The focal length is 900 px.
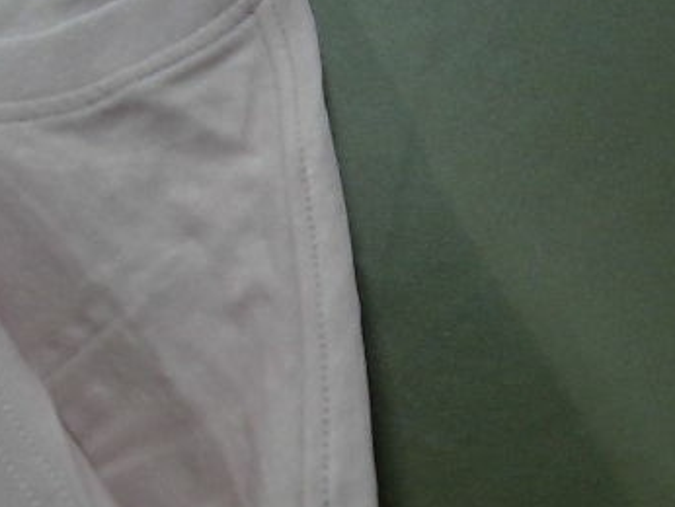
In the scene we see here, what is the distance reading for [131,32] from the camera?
215mm

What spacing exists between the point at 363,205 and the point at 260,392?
1.88 inches

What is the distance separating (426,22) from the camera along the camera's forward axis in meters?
0.211

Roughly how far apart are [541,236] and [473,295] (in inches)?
0.76

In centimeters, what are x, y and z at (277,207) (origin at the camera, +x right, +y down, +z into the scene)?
(-1.4, -1.0, 20.5)

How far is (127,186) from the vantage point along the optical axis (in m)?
0.212

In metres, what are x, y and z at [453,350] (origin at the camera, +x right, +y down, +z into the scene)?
(0.025, 0.021, 0.199)

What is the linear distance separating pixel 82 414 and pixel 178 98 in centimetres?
7.8

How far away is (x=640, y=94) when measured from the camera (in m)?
0.206

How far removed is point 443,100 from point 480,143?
0.042 ft

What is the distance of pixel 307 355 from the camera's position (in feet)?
0.633

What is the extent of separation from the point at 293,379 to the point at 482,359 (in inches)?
1.62

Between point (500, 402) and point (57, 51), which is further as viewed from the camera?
point (57, 51)

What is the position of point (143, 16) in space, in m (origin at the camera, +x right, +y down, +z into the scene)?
(-0.046, -0.056, 0.215)

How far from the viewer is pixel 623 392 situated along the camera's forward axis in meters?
0.196

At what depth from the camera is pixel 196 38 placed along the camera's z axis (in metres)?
0.214

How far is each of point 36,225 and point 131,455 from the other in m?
0.060

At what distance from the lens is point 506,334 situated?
0.654ft

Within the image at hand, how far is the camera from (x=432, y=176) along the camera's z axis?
0.206m
